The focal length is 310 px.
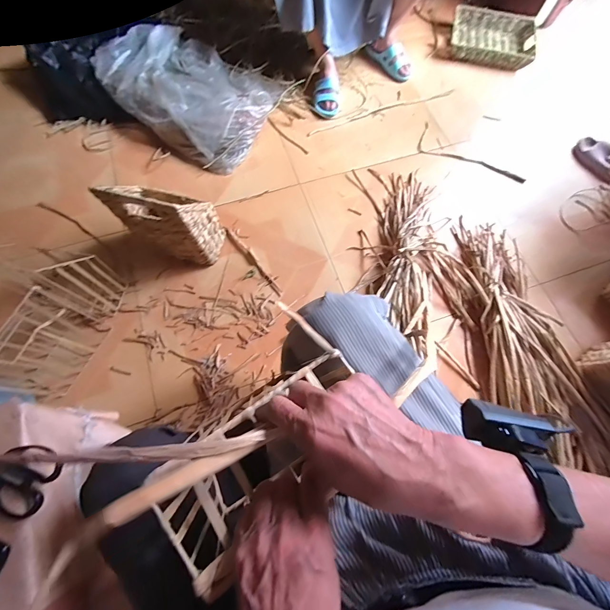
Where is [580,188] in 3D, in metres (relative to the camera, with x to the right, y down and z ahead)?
(0.980, -0.415, 1.093)

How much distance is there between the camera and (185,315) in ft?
2.952

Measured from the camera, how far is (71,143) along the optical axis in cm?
107.6

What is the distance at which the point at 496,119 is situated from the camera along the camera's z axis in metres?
1.230

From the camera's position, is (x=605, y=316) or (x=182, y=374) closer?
(x=182, y=374)

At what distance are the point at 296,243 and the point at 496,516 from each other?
862mm

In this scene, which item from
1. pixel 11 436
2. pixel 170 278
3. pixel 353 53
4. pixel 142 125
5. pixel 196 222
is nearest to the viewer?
pixel 11 436

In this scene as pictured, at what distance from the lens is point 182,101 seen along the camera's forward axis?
103.1 cm

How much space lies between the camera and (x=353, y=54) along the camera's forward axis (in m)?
1.278

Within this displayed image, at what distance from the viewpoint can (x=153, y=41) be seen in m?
1.088

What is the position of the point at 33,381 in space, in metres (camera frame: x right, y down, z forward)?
(-0.693, 0.196, 0.786)

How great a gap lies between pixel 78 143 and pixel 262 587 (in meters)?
1.378

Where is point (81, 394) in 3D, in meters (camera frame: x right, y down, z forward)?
(-0.594, 0.237, 0.818)

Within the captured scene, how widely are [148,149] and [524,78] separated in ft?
5.000

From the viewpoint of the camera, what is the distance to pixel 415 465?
8.83 inches

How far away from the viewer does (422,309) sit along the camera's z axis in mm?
875

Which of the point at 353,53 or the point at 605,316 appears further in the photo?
the point at 353,53

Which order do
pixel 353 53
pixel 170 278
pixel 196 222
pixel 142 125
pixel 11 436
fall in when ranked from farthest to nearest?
1. pixel 353 53
2. pixel 142 125
3. pixel 170 278
4. pixel 196 222
5. pixel 11 436

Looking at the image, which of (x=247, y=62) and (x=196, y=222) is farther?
(x=247, y=62)

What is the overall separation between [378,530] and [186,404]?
62.9 cm

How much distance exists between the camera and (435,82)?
123.0 centimetres

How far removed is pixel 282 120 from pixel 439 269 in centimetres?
78.1

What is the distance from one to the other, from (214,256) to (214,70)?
719mm
